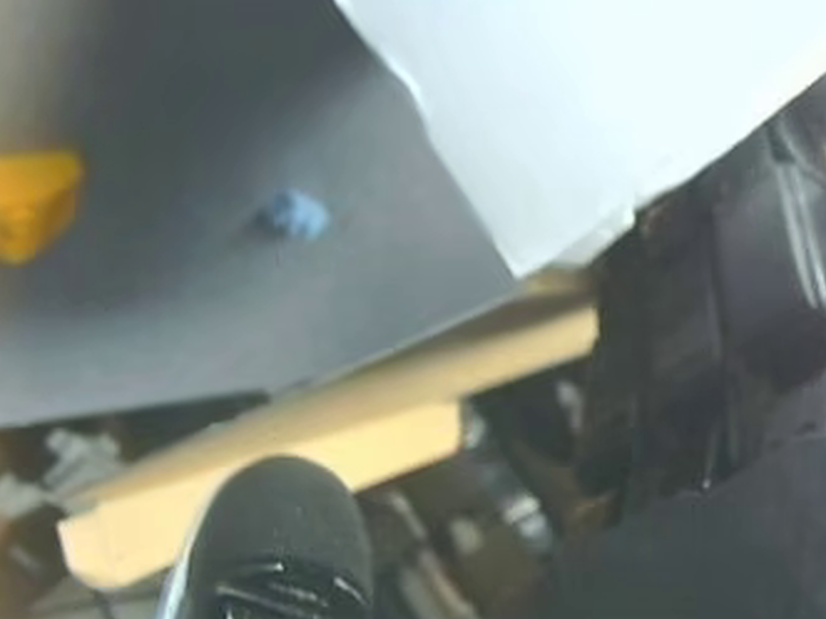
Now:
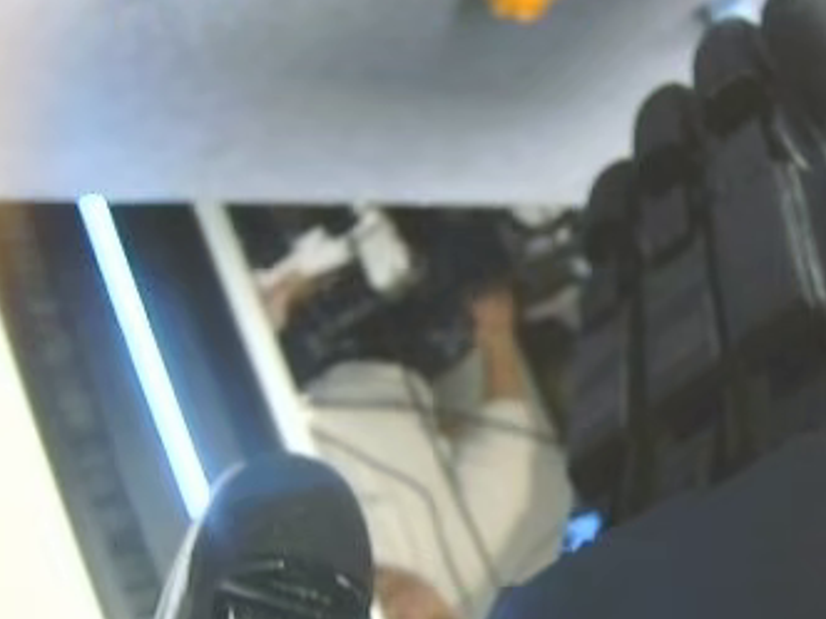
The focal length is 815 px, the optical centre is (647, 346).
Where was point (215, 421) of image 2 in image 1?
out of view
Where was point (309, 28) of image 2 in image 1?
out of view
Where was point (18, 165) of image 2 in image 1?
out of view
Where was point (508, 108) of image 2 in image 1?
[80, 326]
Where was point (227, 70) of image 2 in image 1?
out of view
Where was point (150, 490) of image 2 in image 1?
out of view
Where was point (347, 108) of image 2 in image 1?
out of view
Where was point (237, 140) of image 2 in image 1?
out of view
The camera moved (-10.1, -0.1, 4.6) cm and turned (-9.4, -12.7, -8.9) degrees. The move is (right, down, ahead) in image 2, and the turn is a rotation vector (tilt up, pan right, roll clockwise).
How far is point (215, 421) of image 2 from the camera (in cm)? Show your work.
Match in image 1: out of view, so can't triangulate
Estimated depth ≈ 52.3 cm
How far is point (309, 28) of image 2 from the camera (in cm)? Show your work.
Match in image 1: out of view, so can't triangulate
Estimated depth ≈ 25.8 cm
